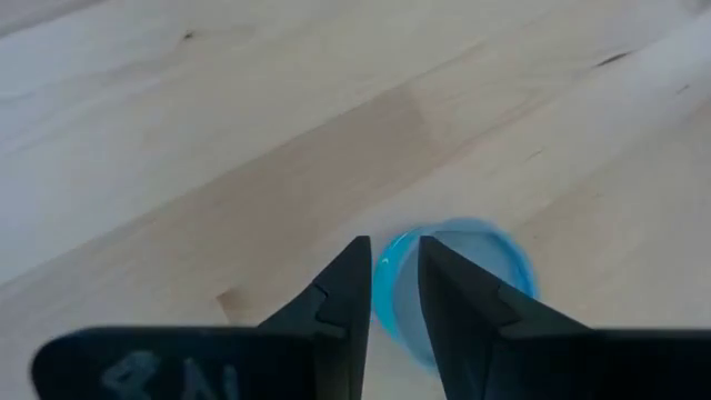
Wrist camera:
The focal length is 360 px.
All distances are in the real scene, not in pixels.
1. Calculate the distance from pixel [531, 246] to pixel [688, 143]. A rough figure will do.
The distance is about 0.13m.
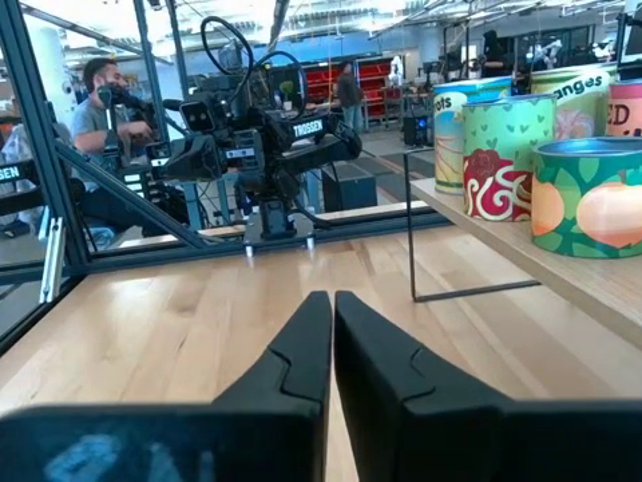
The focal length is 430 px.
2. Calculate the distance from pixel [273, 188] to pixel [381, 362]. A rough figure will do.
The distance is about 0.68m.
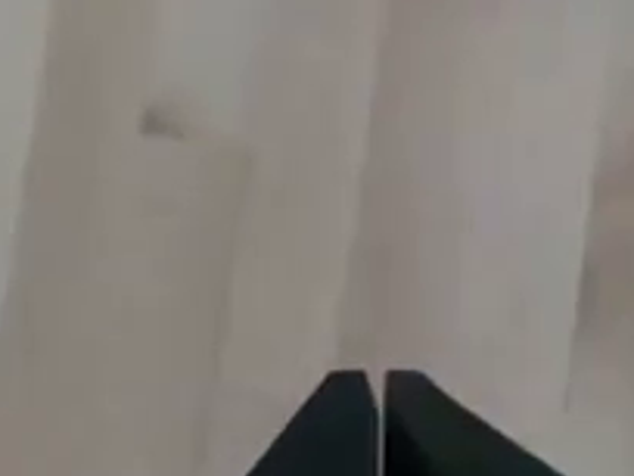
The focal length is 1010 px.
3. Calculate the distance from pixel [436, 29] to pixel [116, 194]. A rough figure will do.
The distance is about 0.15m.
